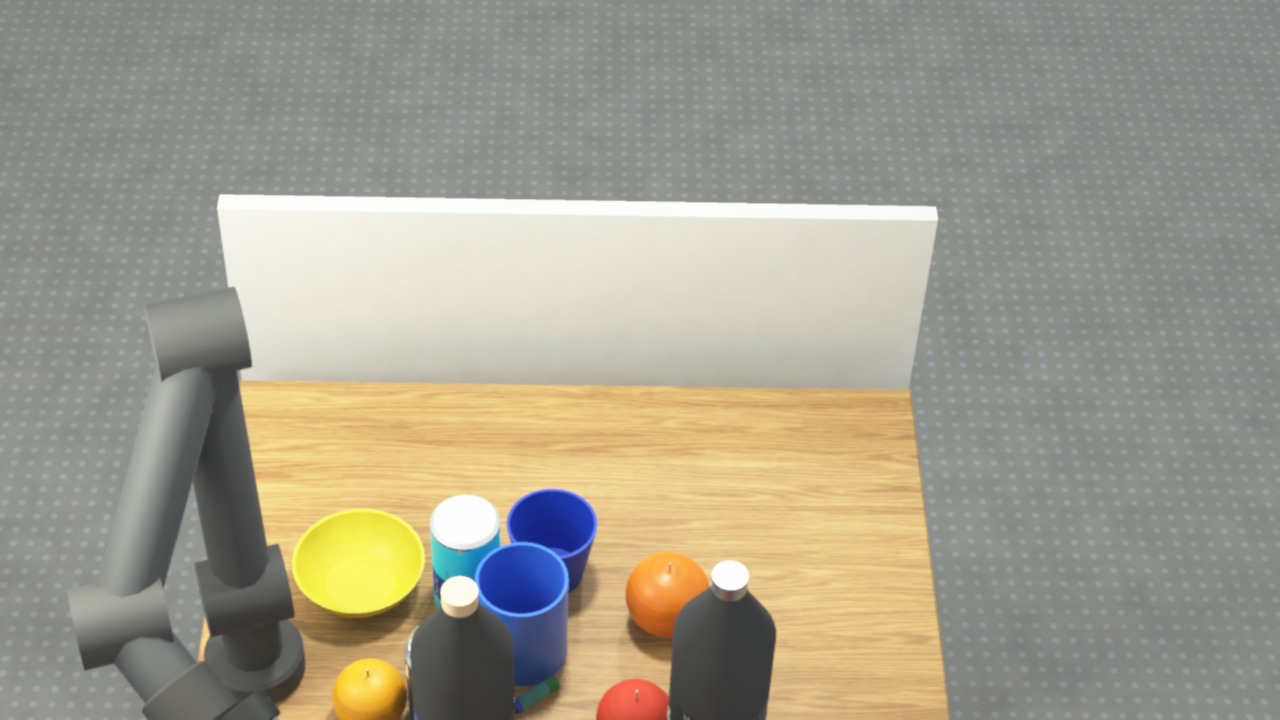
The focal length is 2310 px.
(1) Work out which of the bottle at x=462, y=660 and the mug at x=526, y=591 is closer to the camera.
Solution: the bottle
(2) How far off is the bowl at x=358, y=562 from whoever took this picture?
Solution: around 2.29m
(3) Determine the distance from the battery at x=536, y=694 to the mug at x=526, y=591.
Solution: around 0.11m
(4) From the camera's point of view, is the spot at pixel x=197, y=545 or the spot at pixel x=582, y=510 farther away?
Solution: the spot at pixel x=197, y=545
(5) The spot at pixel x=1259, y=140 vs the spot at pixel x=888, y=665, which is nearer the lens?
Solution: the spot at pixel x=888, y=665
